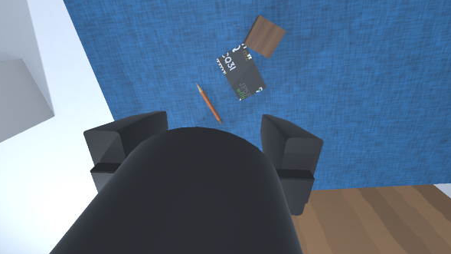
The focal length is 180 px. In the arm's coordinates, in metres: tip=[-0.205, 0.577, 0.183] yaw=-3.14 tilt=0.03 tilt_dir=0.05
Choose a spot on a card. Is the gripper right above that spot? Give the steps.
Card: pixel (241, 72)
Going straight down, the gripper lands at: (227, 68)
Gap right in the picture ≈ 0.025 m
Gap up in the picture ≈ -0.006 m
Picture right, in the arm's axes = (cos(yaw), sin(yaw)) = (cos(-3.14), sin(-3.14)) = (-1.000, -0.002)
Picture up, in the arm's axes = (-sin(yaw), cos(yaw)) = (0.002, -1.000)
Move = gap right · picture right + gap up · picture up = 0.025 · (-1.000, -0.002) + (-0.006) · (0.002, -1.000) = (-0.025, 0.006) m
Target = tip + move = (-0.205, 0.577) + (-0.025, 0.006) = (-0.230, 0.583) m
Length of the move = √((-0.025)² + 0.006²) = 0.026 m
Lined up (within 0.02 m)? 0.026 ≥ 0.02, so no
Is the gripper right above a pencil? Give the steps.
Pencil: pixel (210, 105)
Going straight down, the gripper lands at: (227, 68)
Gap right in the picture ≈ -0.029 m
Gap up in the picture ≈ -0.068 m
Picture right, in the arm's axes = (cos(yaw), sin(yaw)) = (cos(-3.14), sin(-3.14)) = (-1.000, -0.002)
Picture up, in the arm's axes = (-sin(yaw), cos(yaw)) = (0.002, -1.000)
Move = gap right · picture right + gap up · picture up = -0.029 · (-1.000, -0.002) + (-0.068) · (0.002, -1.000) = (0.029, 0.068) m
Target = tip + move = (-0.205, 0.577) + (0.029, 0.068) = (-0.176, 0.645) m
Length of the move = √(0.029² + 0.068²) = 0.074 m
Lined up (within 0.02 m)? 0.074 ≥ 0.02, so no
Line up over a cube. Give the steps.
Cube: pixel (263, 37)
Going straight down, the gripper lands at: (227, 68)
Gap right in the picture ≈ 0.050 m
Gap up in the picture ≈ 0.053 m
Picture right, in the arm's axes = (cos(yaw), sin(yaw)) = (cos(-3.14), sin(-3.14)) = (-1.000, -0.002)
Picture up, in the arm's axes = (-sin(yaw), cos(yaw)) = (0.002, -1.000)
Move = gap right · picture right + gap up · picture up = 0.050 · (-1.000, -0.002) + 0.053 · (0.002, -1.000) = (-0.050, -0.053) m
Target = tip + move = (-0.205, 0.577) + (-0.050, -0.053) = (-0.255, 0.524) m
Length of the move = √((-0.050)² + (-0.053)²) = 0.073 m
Lined up before moving (within 0.02 m)? 0.073 ≥ 0.02, so no
